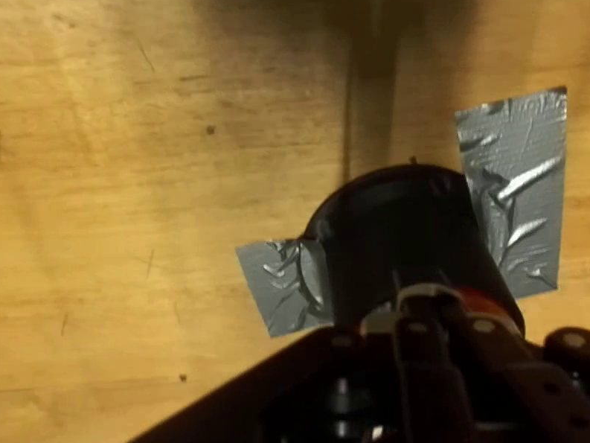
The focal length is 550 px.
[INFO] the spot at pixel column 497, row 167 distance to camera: 24.8 centimetres
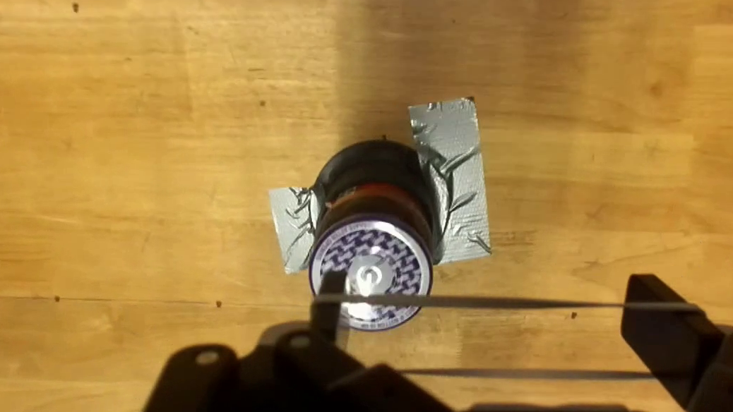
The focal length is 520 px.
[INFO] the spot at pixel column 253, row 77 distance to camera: 37.8 centimetres
